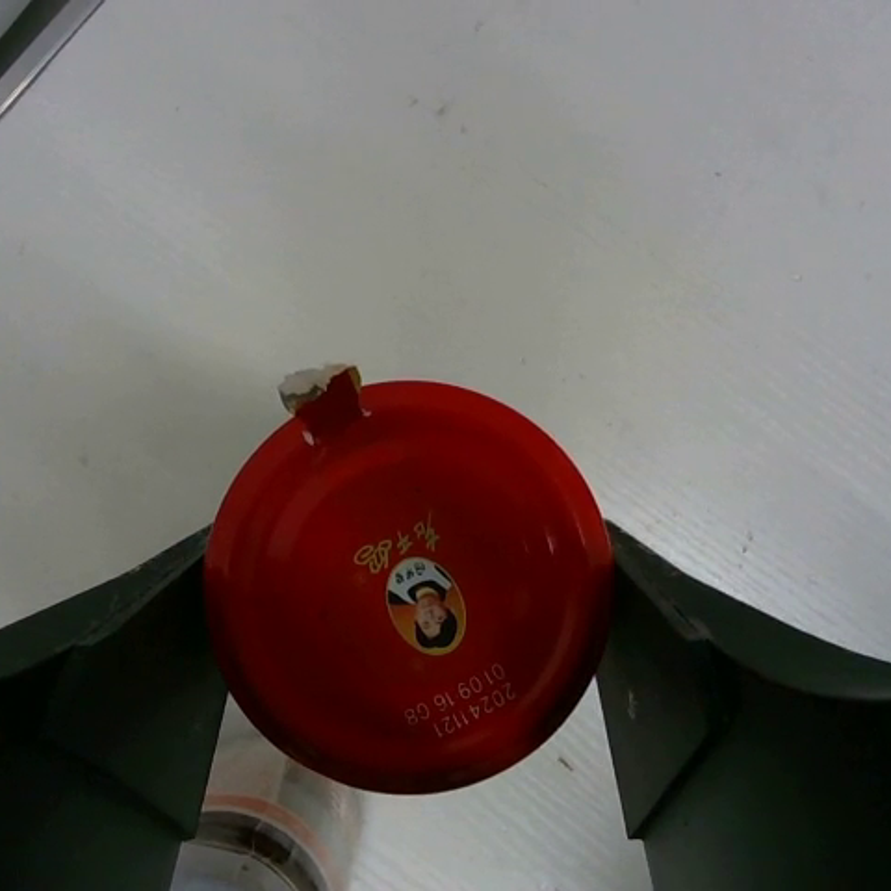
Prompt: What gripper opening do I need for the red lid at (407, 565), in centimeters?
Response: 6.5

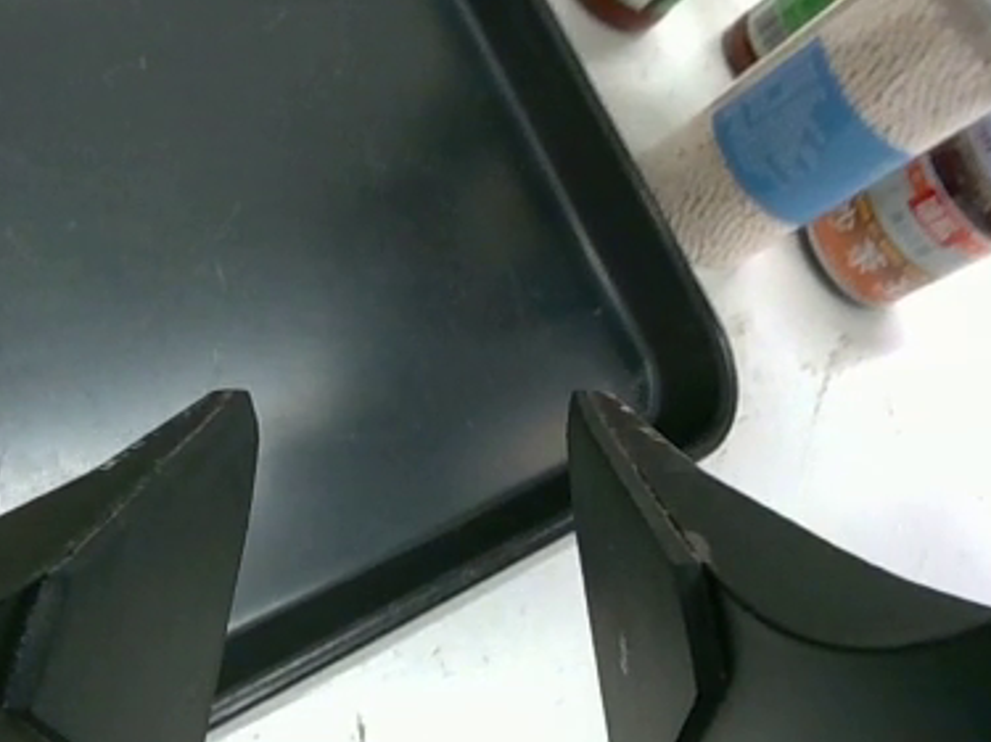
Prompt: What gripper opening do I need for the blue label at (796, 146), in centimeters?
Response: 4.6

